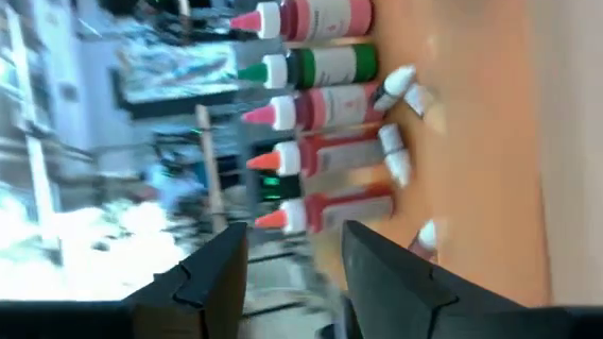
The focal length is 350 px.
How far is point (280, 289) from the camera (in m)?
3.293
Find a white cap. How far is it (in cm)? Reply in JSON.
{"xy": [274, 60], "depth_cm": 27.5}
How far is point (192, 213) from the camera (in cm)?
303.6
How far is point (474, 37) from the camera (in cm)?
19.5
